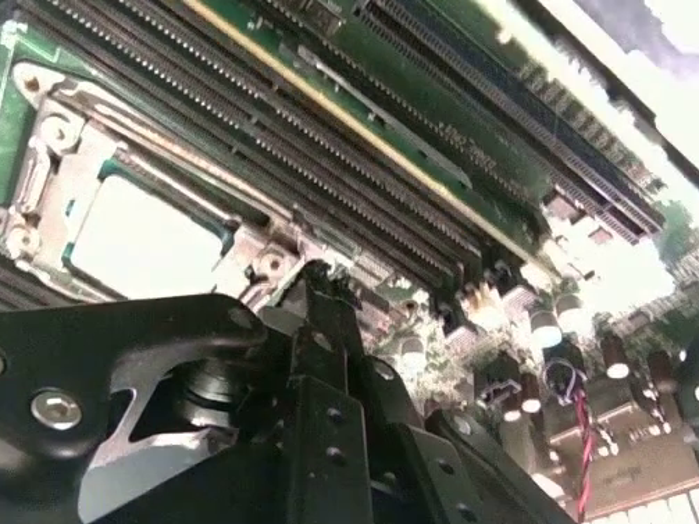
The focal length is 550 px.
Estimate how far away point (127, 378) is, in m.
0.087
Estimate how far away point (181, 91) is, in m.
0.138
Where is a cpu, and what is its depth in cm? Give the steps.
Pixel: (146, 241)
Edge pixels: (87, 215), (207, 286)
Span in pixels = sqrt((207 - 87)^2 + (286 - 215)^2) = 139 px
Physical span: about 4.1 cm
Distance from the camera = focal length * physical span / span in pixels = 550 * 4.1 / 139 = 16.2 cm
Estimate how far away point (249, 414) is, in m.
0.113
